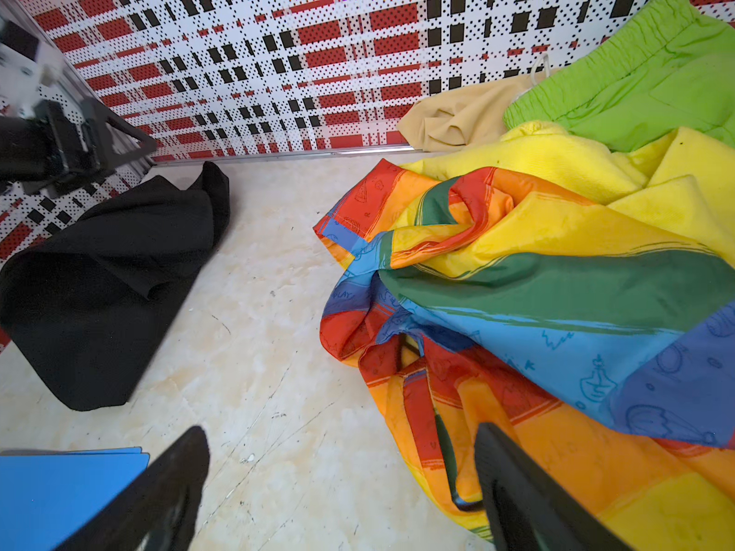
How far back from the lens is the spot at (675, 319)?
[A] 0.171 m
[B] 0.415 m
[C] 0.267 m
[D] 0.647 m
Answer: A
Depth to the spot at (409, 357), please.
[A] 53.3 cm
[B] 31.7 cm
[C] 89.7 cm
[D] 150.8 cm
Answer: B
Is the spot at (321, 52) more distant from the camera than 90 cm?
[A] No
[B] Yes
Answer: A
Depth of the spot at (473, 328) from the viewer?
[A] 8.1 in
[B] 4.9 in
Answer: A
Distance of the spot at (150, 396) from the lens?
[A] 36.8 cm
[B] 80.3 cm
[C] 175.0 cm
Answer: A
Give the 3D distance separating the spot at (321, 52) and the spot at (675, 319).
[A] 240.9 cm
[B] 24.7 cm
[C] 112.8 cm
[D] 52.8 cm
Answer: D
